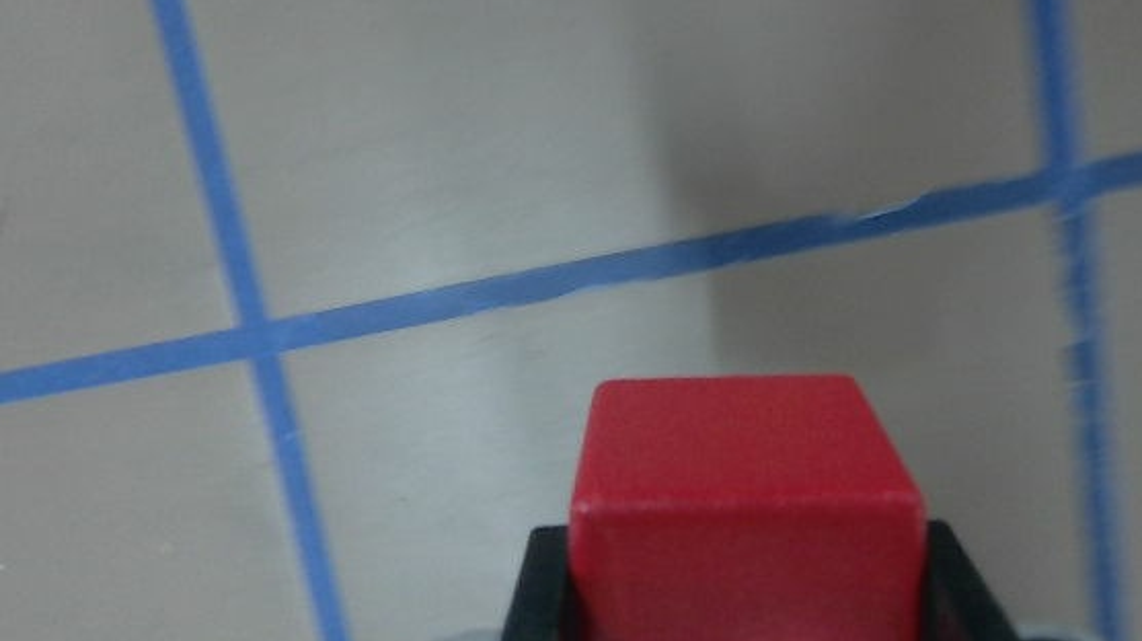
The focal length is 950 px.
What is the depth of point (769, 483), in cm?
13.7
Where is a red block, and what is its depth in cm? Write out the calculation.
Pixel: (750, 522)
Edges: (569, 549), (923, 549)
Size in pixels = 923 − 569 = 354 px
Actual size ≈ 5.0 cm
Distance from the camera = focal length × actual size / size in pixels = 950 × 5.0 / 354 = 13.4 cm
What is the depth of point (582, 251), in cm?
27.8
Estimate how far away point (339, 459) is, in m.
0.295
